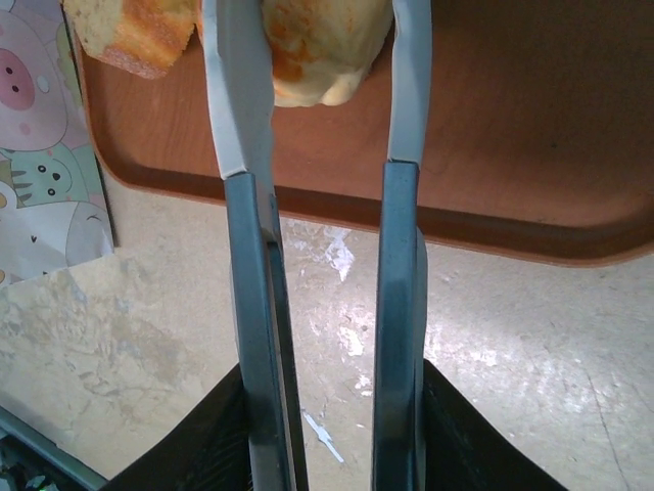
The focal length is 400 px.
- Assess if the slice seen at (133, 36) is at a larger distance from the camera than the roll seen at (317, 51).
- Yes
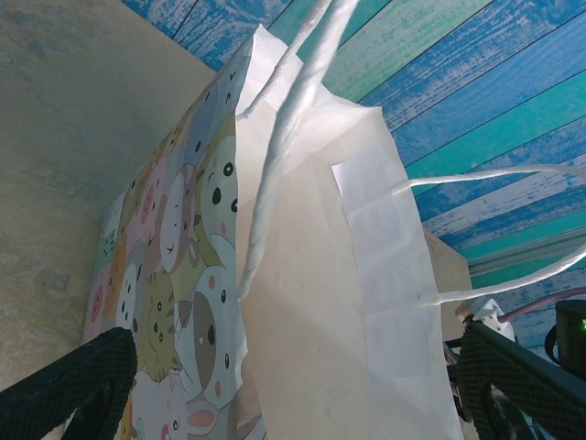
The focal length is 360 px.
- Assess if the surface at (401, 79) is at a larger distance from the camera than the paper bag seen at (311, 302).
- Yes
